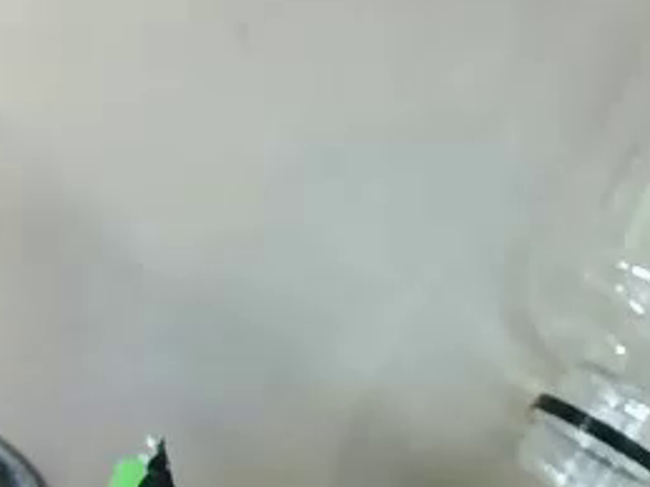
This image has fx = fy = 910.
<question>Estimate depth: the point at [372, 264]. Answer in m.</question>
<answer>0.253 metres.</answer>
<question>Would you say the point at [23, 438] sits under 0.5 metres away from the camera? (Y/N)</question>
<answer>Y.</answer>
